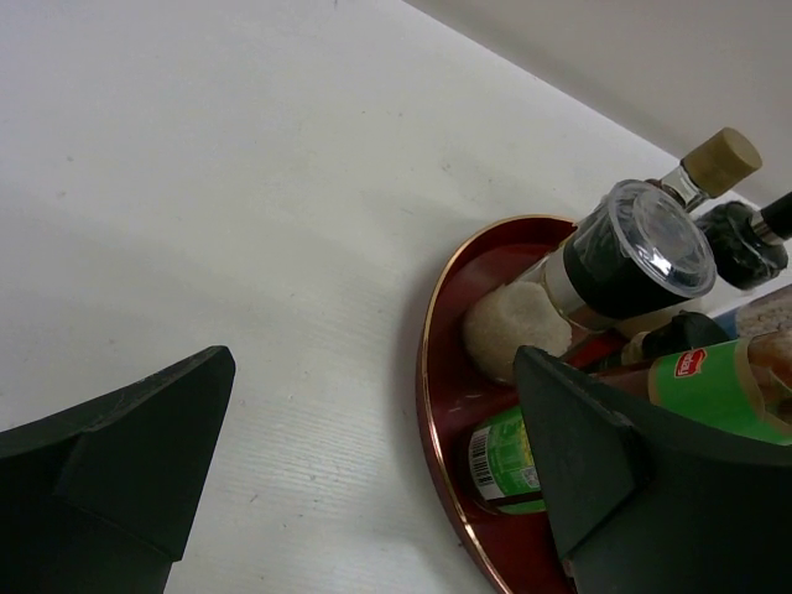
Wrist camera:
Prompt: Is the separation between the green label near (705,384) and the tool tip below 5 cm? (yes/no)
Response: No.

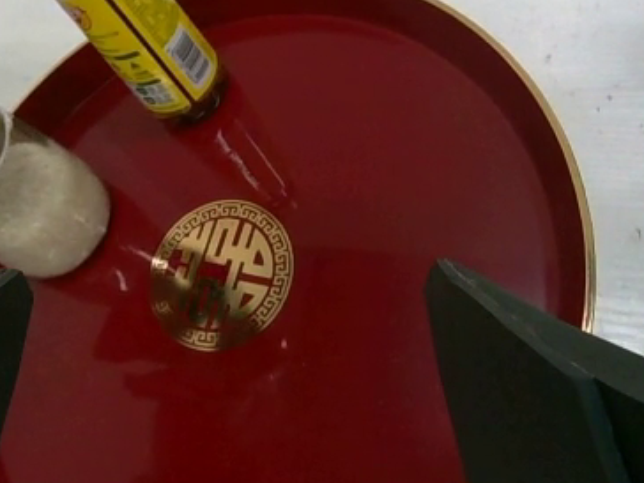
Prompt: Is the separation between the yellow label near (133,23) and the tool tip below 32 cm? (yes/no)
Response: Yes.

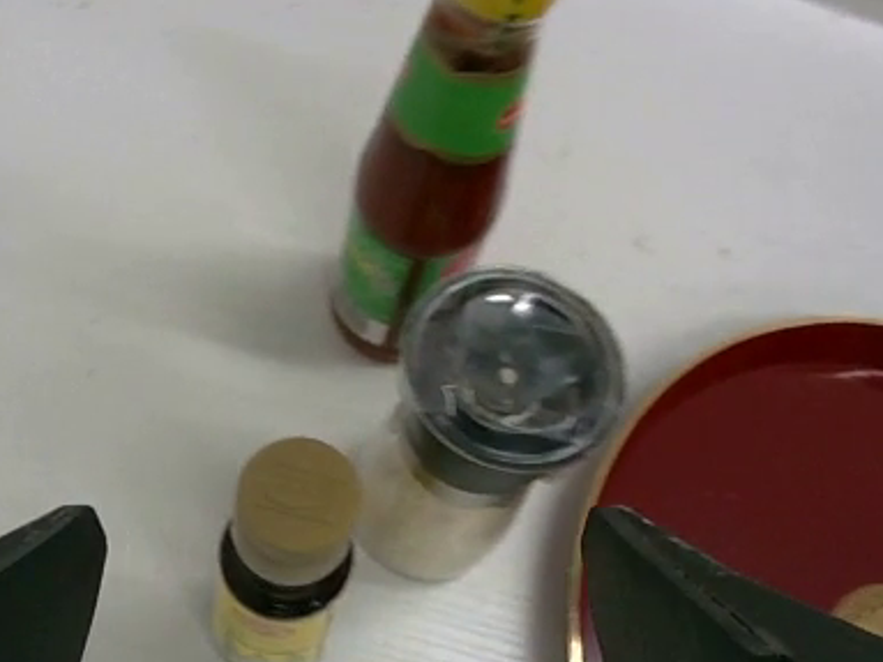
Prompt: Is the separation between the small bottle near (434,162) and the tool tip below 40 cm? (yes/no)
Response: Yes.

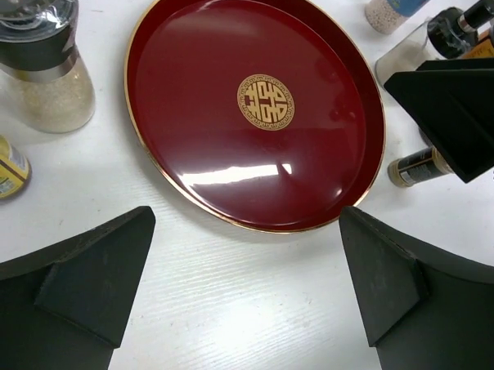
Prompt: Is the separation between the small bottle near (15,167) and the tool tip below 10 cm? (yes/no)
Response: No.

